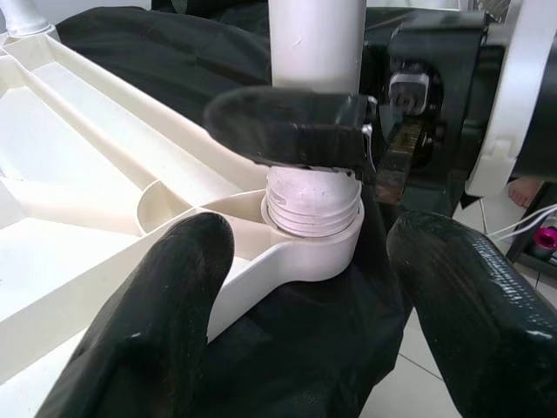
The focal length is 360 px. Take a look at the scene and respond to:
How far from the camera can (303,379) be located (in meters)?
0.139

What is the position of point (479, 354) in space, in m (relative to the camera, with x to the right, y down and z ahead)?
(0.034, 0.025, 0.061)

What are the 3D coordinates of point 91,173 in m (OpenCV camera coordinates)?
(-0.119, -0.023, 0.222)

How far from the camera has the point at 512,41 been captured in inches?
3.66

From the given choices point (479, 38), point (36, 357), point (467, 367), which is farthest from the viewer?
point (36, 357)

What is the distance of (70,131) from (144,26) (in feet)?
0.727

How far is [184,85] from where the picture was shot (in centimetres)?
33.8

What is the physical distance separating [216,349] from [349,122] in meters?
0.106

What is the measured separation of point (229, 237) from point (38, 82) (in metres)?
0.320

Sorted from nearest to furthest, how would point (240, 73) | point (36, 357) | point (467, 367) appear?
point (467, 367)
point (36, 357)
point (240, 73)

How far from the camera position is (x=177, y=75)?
35.6cm

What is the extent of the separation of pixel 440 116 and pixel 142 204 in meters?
0.137

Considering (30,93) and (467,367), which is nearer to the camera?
(467,367)

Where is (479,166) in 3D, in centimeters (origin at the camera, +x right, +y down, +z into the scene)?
(5.8, -1.3, 10.3)

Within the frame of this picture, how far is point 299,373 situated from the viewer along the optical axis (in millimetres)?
141

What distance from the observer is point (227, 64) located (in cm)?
35.5

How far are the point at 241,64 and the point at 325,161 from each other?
0.256 m

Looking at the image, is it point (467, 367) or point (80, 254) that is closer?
point (467, 367)

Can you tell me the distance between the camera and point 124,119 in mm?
265

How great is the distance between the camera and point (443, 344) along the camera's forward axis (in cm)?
6.8

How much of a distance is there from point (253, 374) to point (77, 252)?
10.6 centimetres

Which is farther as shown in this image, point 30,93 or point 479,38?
point 30,93

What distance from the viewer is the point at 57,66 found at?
35.8cm
